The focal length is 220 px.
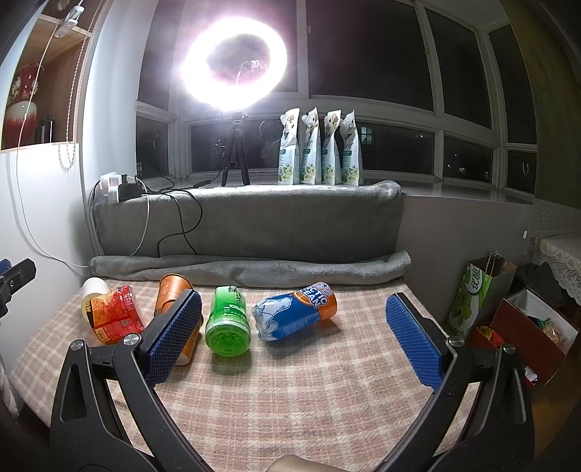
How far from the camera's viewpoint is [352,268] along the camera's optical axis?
1.479 feet

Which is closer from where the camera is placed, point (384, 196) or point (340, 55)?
point (384, 196)

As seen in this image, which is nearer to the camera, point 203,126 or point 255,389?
point 255,389

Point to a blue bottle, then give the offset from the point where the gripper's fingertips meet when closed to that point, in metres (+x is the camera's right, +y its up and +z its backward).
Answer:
[294,316], offset (0.003, -0.091, -0.181)

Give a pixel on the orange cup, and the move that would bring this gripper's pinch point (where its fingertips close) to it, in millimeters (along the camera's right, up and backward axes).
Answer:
(171, 291), offset (-211, -71, -211)

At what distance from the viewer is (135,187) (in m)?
0.478

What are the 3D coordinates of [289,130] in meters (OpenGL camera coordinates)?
(-0.007, 0.284, -0.601)

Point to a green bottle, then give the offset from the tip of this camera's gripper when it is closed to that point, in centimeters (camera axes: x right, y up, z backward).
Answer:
[228,321], offset (-8.5, -8.6, -14.1)

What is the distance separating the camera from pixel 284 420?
0.597ft

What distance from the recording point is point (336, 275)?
0.447 metres

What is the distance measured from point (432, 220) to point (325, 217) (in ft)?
0.933

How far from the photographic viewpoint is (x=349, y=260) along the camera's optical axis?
51.4 centimetres

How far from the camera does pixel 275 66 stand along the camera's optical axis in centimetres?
46.6

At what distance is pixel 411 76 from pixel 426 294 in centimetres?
133.5

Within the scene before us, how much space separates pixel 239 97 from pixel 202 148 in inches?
32.42

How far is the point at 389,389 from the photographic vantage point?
0.210 m

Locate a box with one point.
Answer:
(523, 327)

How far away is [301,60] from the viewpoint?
1003 mm

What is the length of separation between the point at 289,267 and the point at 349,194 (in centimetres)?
20.4

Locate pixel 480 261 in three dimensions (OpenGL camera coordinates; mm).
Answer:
(603, -102, -521)

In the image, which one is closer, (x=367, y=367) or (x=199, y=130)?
(x=367, y=367)
